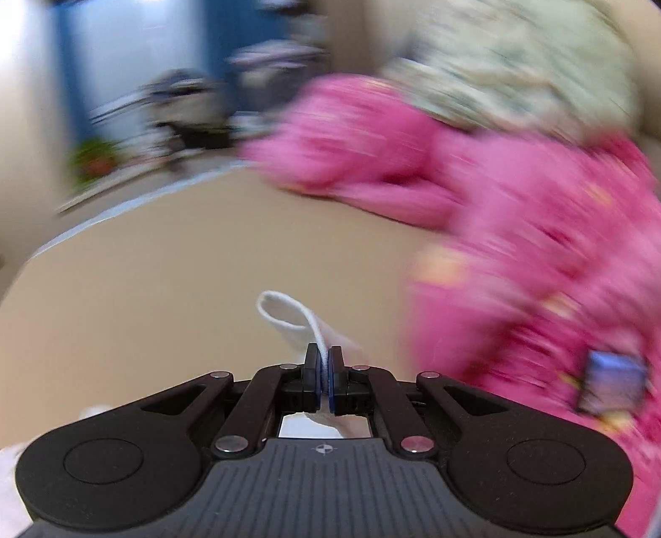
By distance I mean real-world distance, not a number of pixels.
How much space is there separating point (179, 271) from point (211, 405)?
67.7 cm

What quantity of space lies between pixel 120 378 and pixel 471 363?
52.5 centimetres

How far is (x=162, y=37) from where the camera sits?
1.664 meters

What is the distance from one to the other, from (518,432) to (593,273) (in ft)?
1.244

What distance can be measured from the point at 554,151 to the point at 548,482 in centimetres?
62.7

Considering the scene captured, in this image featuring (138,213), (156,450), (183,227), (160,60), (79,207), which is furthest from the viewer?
(160,60)

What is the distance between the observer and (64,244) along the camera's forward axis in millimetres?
990

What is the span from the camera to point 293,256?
2.164ft

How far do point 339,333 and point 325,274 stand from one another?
0.513 ft

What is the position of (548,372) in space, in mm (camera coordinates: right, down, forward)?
(236, 109, 269)

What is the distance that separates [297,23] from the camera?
1.865 metres

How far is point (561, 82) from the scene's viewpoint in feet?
1.478

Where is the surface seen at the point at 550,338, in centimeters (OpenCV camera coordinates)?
(24.3, 7.4, 27.9)

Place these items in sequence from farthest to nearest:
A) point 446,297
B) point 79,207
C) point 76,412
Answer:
1. point 79,207
2. point 76,412
3. point 446,297

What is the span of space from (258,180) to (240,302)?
66.2 centimetres

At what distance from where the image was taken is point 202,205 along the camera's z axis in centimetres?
98.2

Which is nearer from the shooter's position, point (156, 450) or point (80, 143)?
point (156, 450)

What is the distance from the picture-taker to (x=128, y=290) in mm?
639

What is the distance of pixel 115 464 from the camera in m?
0.041

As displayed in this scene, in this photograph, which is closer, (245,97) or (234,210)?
(234,210)

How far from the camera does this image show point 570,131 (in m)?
0.471

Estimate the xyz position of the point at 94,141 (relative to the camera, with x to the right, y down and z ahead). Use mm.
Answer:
(-1596, -885, 1568)

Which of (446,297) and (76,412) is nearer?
(446,297)
